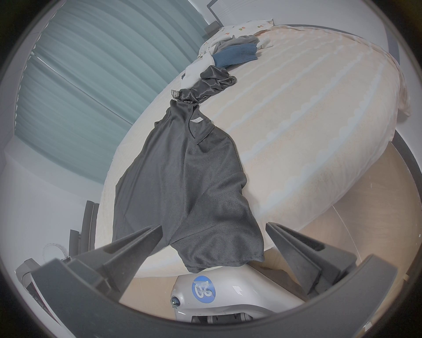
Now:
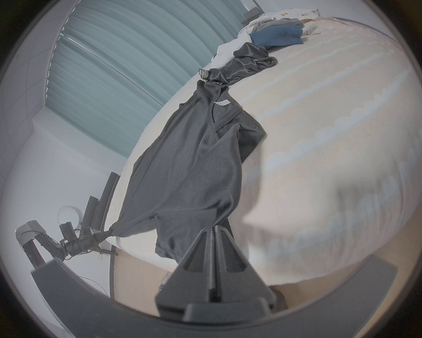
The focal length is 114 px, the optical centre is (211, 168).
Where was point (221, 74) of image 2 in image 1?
[191, 94]
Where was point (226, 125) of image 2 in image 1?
[204, 139]
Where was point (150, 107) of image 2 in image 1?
[119, 127]
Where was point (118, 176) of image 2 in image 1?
[95, 204]
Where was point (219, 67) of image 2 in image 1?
[188, 87]
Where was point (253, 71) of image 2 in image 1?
[218, 90]
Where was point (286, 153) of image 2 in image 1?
[249, 151]
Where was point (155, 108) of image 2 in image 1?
[124, 127]
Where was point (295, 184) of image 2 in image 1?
[258, 168]
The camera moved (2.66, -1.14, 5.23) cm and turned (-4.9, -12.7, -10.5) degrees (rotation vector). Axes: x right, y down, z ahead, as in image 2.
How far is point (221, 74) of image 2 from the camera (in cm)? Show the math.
In image 1: (191, 94)
Lens distortion: too large to triangulate
Depth by eye ≈ 27.1 cm
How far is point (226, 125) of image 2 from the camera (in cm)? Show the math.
In image 1: (204, 139)
Lens distortion: small
Corrected for the turn = (204, 139) rotated by (4.9, 12.7, 10.5) degrees = (236, 129)
Disparity in x = 236 - 226 = 10 px
Pixels from centre = 236 - 211 = 25 px
Depth = (focal length · move right - pixels from centre · move ahead) / disparity = (114 · 2.66 - 25 · 5.23) / 10 = (303.24 - 130.75) / 10 = 172.49 / 10 = 17.2 cm
